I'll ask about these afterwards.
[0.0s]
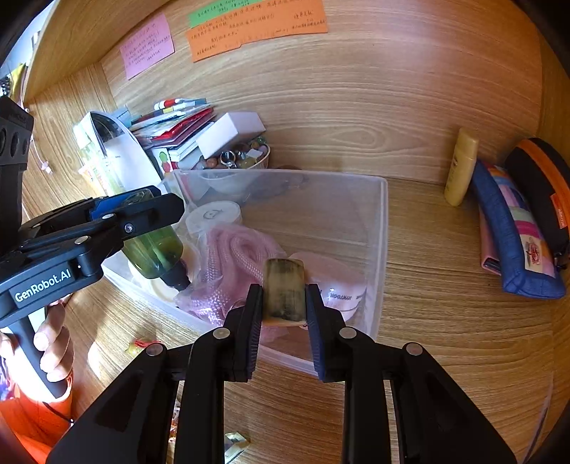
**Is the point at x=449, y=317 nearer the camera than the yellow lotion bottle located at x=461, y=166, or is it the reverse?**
The point at x=449, y=317.

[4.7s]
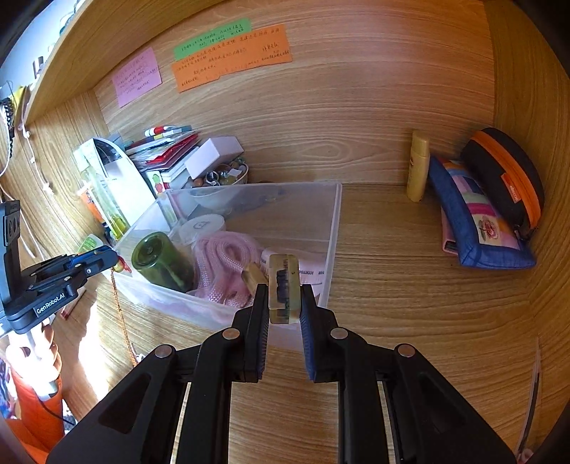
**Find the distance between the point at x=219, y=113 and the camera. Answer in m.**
0.323 meters.

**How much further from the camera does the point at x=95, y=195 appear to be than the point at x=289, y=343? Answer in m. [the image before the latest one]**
0.175 meters.

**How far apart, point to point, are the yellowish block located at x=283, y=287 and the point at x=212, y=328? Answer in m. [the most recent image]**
0.132 meters.

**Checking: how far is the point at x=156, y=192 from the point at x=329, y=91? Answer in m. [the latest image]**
0.319 meters.

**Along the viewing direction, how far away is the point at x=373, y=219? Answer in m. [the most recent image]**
0.281 meters.

